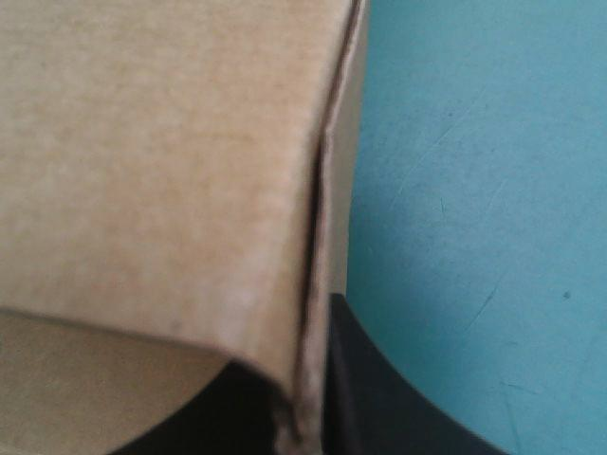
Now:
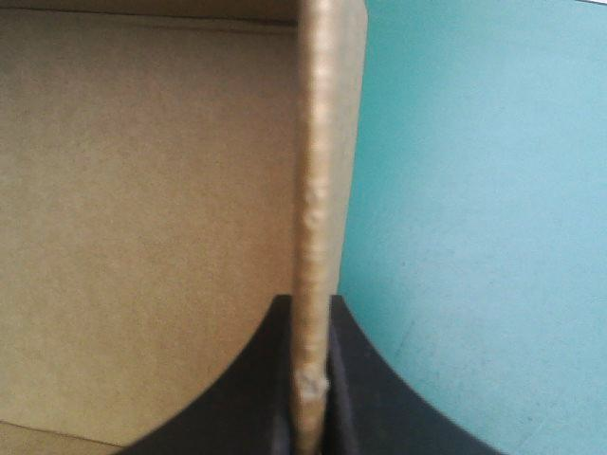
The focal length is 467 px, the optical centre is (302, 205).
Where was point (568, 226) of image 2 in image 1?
out of view
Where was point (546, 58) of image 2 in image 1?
out of view
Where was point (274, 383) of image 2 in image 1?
on the gripper
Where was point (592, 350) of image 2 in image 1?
[511, 44]
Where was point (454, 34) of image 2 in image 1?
out of view
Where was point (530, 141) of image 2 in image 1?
out of view
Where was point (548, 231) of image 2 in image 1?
out of view
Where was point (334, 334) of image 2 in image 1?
on the gripper
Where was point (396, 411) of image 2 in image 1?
on the gripper
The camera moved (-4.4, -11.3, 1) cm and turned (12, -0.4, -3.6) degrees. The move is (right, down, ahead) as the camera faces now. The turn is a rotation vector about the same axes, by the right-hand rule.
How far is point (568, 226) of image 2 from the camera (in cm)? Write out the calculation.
In image 1: out of view, so can't triangulate
Depth ≈ 30.9 cm
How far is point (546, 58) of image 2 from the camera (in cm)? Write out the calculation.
In image 1: out of view, so can't triangulate
Depth ≈ 35.6 cm
